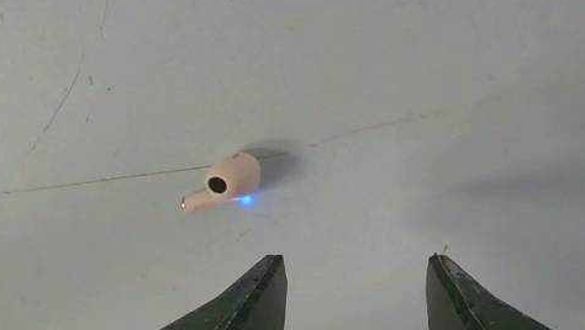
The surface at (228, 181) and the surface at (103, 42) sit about 56 mm from each other.
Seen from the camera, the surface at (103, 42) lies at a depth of 170 mm.
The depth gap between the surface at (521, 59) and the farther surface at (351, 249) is 30 mm.
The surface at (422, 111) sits 167 mm from the camera.
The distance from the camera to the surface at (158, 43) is 168 mm.
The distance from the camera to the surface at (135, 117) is 178 mm.
